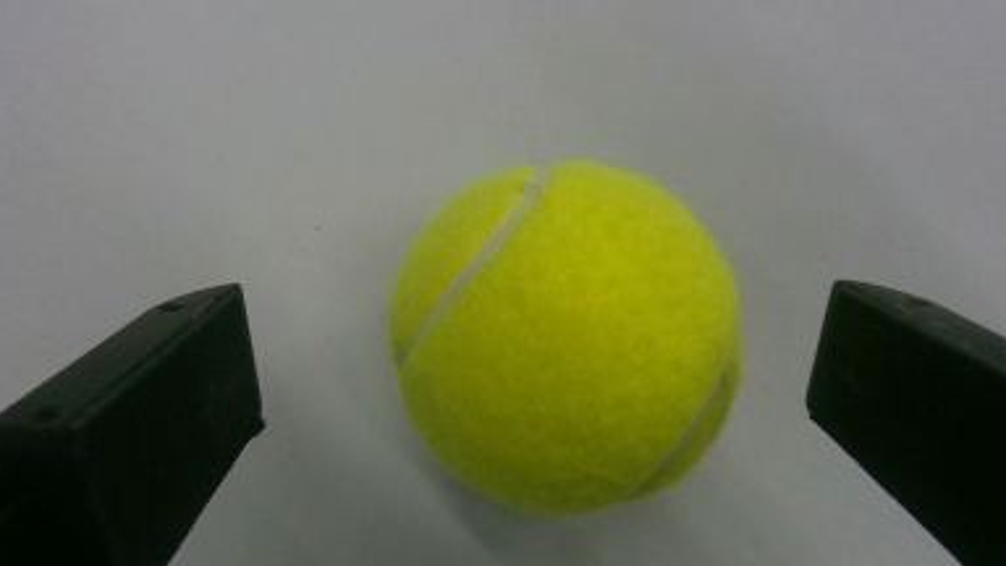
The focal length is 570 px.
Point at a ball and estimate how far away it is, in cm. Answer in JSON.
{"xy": [567, 336], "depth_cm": 8.2}
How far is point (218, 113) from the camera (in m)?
0.148
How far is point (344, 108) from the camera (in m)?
0.150
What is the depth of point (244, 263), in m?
0.142
